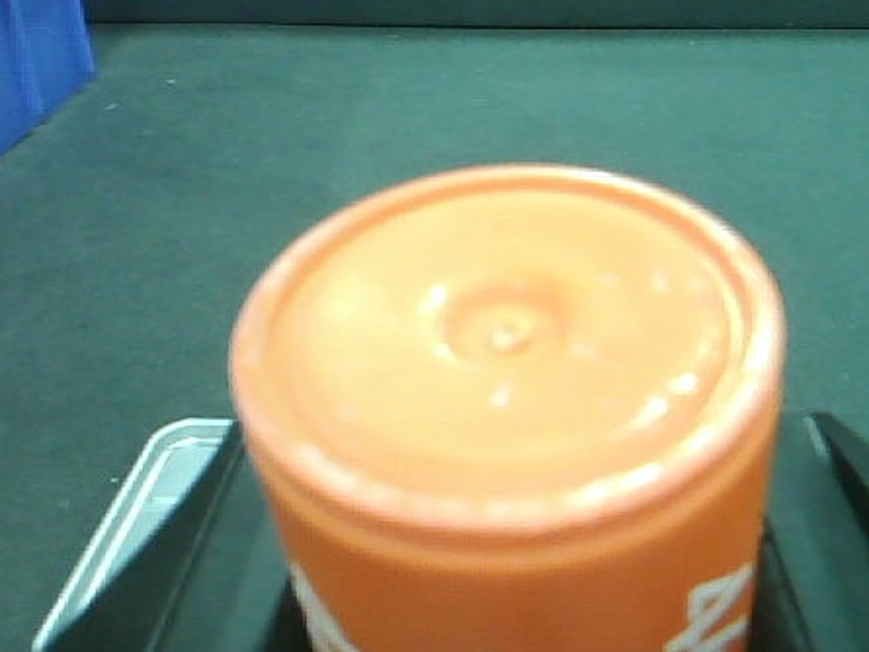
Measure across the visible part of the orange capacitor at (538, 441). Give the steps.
Physical span ≈ 4.1 cm
Edge pixels: (247, 441), (776, 441)
Span in the image = 776 - 247 = 529 px
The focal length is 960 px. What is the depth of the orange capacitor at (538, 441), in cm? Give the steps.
Distance = focal length * physical span / span in the image = 960 * 4.1 / 529 = 7.4 cm
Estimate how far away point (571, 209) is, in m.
0.09
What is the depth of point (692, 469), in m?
0.07
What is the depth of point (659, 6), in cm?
100.6
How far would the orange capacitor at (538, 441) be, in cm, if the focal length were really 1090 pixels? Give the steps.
Distance = focal length * physical span / span in the image = 1090 * 4.1 / 529 = 8.4 cm
